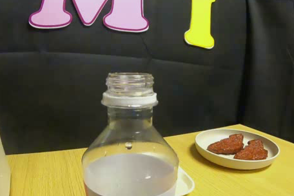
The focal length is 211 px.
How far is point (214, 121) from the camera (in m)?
0.87
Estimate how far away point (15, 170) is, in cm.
33.3
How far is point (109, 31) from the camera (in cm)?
51.8
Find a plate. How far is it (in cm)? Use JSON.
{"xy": [216, 157], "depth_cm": 38.4}
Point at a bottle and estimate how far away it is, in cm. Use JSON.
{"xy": [130, 182], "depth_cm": 10.7}
